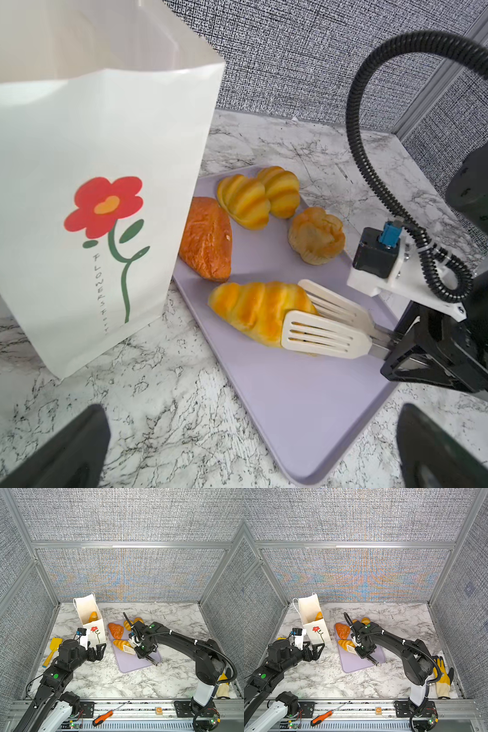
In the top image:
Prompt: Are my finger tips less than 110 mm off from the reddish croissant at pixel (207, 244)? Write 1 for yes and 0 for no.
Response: 0

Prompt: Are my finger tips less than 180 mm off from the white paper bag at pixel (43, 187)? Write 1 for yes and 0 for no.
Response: 1

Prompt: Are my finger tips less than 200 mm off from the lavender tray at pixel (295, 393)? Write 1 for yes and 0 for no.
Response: 0

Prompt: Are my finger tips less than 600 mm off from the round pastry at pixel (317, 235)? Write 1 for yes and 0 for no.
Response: 1

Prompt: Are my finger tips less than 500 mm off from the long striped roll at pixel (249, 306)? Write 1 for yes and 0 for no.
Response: 1

